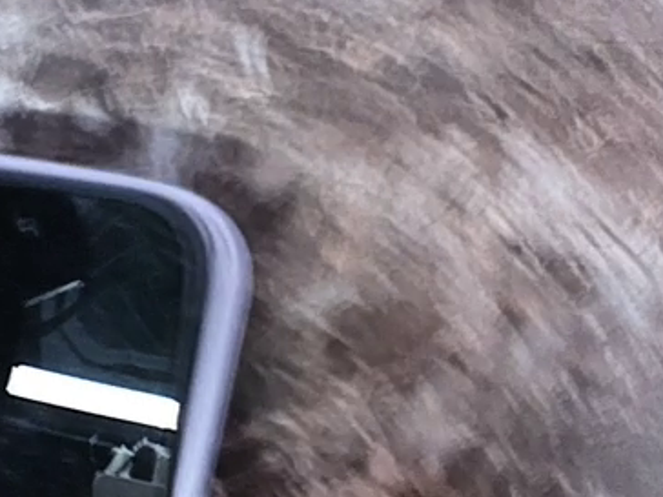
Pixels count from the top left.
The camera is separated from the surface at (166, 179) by 10.3 centimetres.
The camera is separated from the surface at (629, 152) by 9.9 centimetres.
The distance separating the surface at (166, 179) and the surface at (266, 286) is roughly 2.5 centimetres.
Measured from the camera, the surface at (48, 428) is 8.8 centimetres away.
